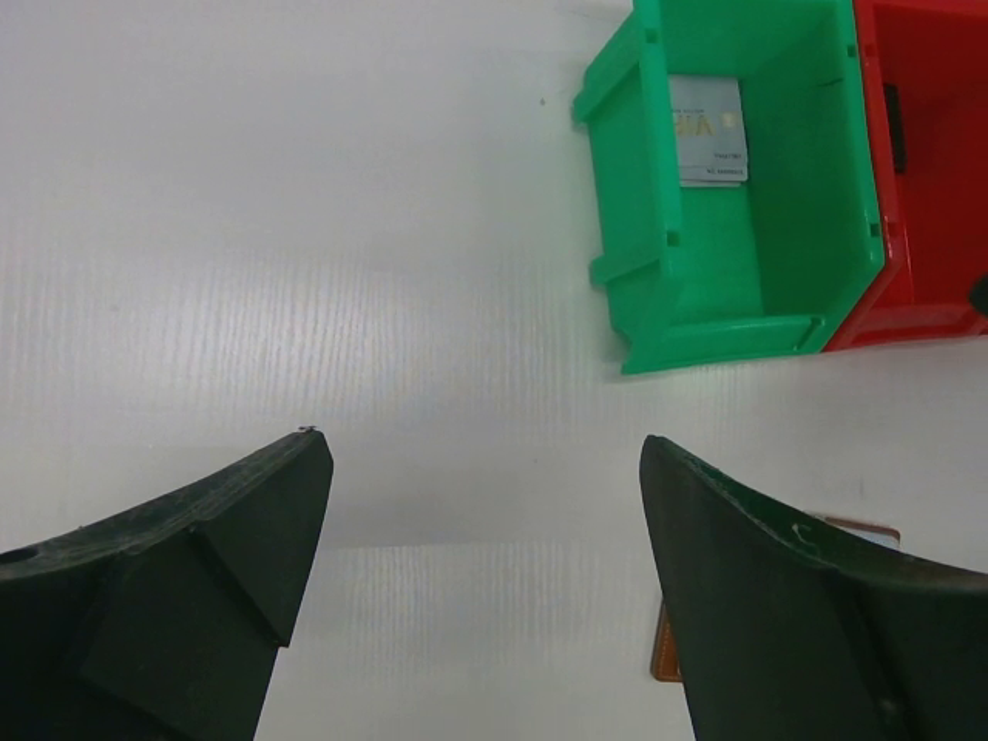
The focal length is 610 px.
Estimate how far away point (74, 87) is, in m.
0.268
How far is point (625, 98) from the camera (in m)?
0.287
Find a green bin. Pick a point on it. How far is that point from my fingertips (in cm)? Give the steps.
Where the fingertips would meet: at (482, 442), depth ≈ 15.0 cm
Green bin: at (752, 269), depth ≈ 35.6 cm
Ahead = object depth - fingertip depth = 35.6 - 15.0 = 20.6 cm
Right of the fingertips ≈ 15.3 cm
Down from the fingertips ≈ -7.9 cm
Distance = √(ahead² + right² + down²) = √(20.6² + 15.3² + (-7.9)²) = 26.8 cm
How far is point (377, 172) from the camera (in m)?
0.302
